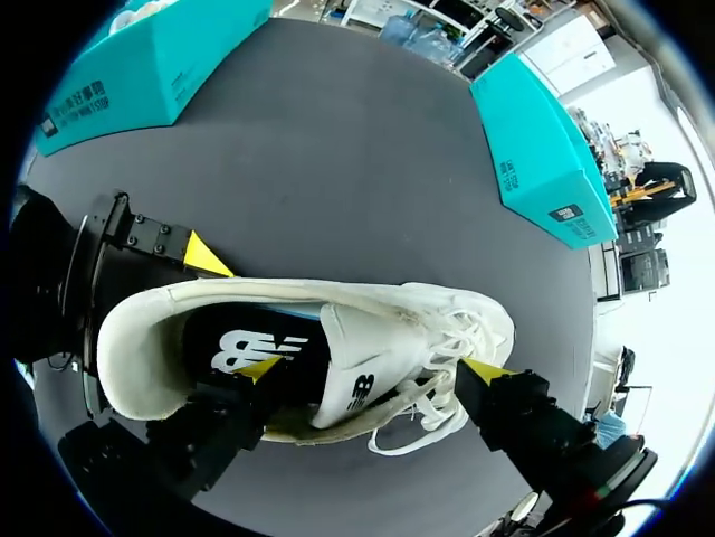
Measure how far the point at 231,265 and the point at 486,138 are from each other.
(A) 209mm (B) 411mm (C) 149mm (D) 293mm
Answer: B
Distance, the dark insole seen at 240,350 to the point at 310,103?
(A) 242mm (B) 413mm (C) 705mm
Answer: A
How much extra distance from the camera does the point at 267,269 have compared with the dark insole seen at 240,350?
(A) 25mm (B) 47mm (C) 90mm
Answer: B
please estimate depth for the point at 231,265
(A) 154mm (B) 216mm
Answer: A
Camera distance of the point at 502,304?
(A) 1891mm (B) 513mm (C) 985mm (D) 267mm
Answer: D
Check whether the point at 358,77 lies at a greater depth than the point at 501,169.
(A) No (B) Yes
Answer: A
